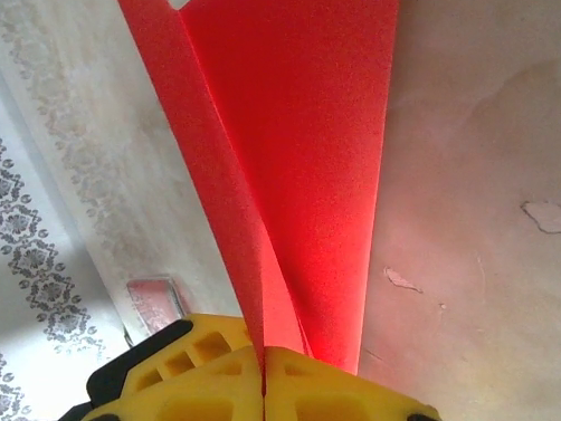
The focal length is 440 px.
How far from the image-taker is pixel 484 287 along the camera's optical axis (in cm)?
11.1

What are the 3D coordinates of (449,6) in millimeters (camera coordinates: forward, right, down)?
(86, 33, -40)

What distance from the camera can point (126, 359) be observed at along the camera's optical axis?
0.15 m

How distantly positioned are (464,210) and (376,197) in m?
0.03

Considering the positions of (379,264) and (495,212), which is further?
(379,264)

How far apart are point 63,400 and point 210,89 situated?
0.73 meters

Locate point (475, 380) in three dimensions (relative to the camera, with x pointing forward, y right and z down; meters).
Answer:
(0.127, 0.055, 0.048)

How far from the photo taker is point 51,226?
68.8 cm

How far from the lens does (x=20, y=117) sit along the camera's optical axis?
64.5 cm

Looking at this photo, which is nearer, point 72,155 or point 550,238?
point 550,238

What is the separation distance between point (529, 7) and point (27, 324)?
77.0 centimetres

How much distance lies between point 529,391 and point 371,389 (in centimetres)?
6.6

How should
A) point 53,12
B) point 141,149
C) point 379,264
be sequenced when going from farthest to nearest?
point 53,12, point 141,149, point 379,264

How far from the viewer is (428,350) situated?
0.14 m

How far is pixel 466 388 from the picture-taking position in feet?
0.43

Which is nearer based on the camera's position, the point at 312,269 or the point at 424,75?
the point at 424,75

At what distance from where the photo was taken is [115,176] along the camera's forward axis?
346mm

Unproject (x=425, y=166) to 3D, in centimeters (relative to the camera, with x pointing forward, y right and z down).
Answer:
(10.8, 3.5, -1.1)

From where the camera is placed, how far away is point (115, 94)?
26.0 centimetres

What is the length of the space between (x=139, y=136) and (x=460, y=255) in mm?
204

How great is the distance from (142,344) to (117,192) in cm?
23.4

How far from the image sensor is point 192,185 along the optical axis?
0.23 meters

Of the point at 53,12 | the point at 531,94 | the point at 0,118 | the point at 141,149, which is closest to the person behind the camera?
the point at 531,94
